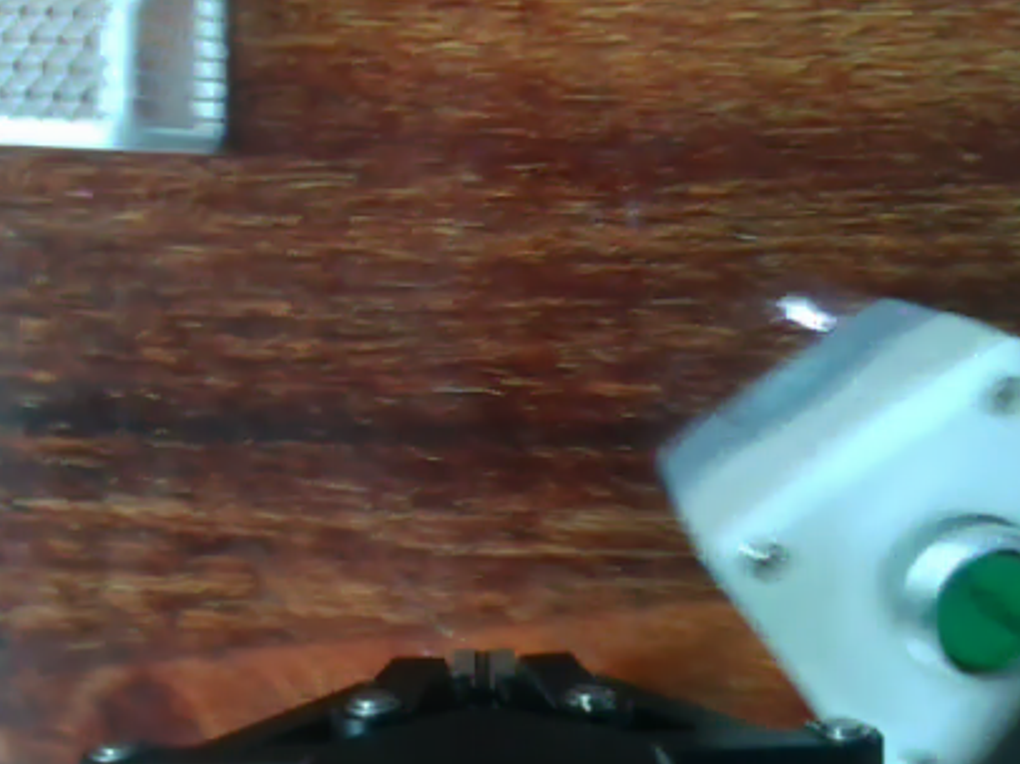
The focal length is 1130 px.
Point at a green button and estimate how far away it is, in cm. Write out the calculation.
Pixel: (993, 604)
Edge pixels: (996, 554), (996, 672)
Size in pixels = 672 - 554 = 118 px
Actual size ≈ 2.2 cm
Distance from the camera = focal length * actual size / size in pixels = 1130 * 2.2 / 118 = 21.1 cm
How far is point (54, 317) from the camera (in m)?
0.278
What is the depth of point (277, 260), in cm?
27.5
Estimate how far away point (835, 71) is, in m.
0.268
